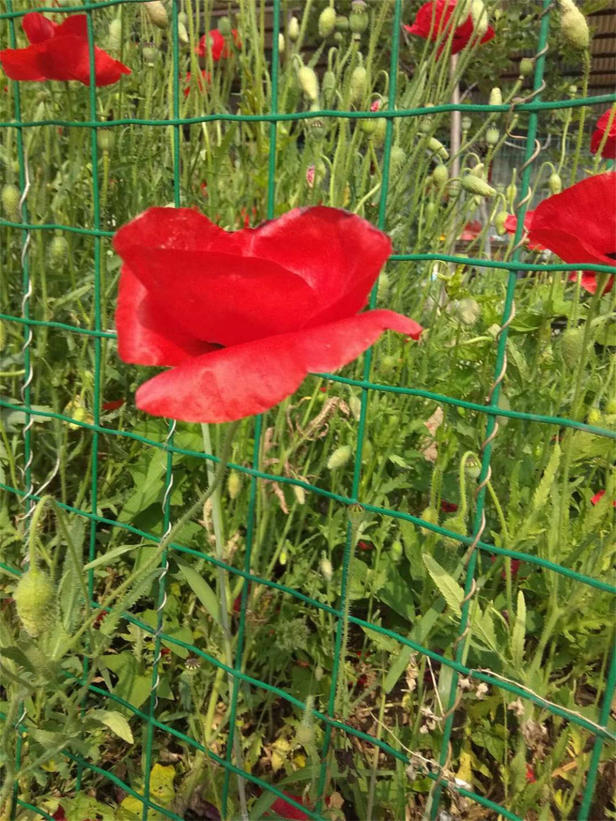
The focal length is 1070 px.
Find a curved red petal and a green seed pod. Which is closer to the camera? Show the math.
Curved red petal: at (262, 369), depth ~ 29.8 cm
Green seed pod: at (35, 601), depth ~ 40.9 cm
Compare the depths: 29.8 < 40.9
Answer: curved red petal
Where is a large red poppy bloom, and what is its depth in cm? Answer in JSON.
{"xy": [244, 307], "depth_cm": 31.1}
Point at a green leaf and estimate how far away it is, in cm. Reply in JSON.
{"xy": [201, 589], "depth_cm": 48.3}
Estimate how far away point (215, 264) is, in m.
0.307
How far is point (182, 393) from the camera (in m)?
0.300
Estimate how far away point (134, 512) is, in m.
0.564
